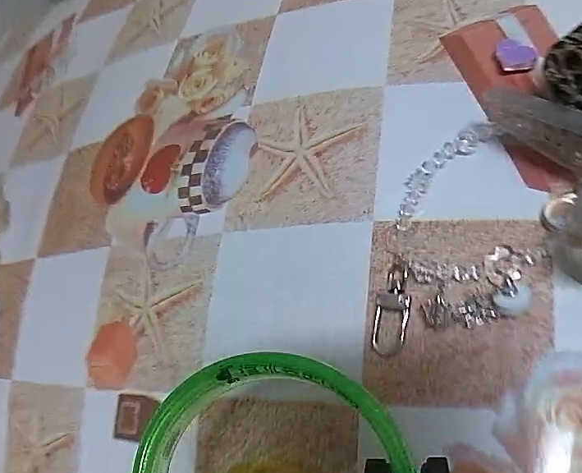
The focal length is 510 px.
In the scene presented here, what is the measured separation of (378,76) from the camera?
218 millimetres

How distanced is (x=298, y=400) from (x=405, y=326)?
4.6 cm

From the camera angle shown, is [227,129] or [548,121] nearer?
[548,121]

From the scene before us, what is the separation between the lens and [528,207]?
0.167m

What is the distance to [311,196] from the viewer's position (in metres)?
0.203

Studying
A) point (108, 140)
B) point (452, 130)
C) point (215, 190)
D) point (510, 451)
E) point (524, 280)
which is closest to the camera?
point (510, 451)

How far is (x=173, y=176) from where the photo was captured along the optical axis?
0.239 m

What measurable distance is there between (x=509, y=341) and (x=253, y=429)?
0.314 ft

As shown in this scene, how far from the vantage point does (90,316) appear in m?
0.226

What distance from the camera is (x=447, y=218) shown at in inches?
6.97

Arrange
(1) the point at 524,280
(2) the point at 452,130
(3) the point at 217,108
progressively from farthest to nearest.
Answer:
(3) the point at 217,108 → (2) the point at 452,130 → (1) the point at 524,280

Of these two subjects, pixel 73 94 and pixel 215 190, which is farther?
pixel 73 94

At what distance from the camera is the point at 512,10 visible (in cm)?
21.0

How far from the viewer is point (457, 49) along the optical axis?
210mm

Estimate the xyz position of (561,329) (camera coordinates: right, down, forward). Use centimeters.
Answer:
(8.8, 2.8, 14.5)

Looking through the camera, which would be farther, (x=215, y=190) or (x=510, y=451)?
(x=215, y=190)

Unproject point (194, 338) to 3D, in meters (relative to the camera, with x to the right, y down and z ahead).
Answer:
(-0.040, 0.039, 0.198)

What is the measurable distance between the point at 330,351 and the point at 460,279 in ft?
0.171

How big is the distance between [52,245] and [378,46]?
0.195m

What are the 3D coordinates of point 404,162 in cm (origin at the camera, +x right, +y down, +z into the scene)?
(4.3, -3.0, 19.4)

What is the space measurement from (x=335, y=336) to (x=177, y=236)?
8.9 centimetres

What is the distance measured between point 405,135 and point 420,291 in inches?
2.66

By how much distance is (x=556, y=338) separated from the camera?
5.71 inches
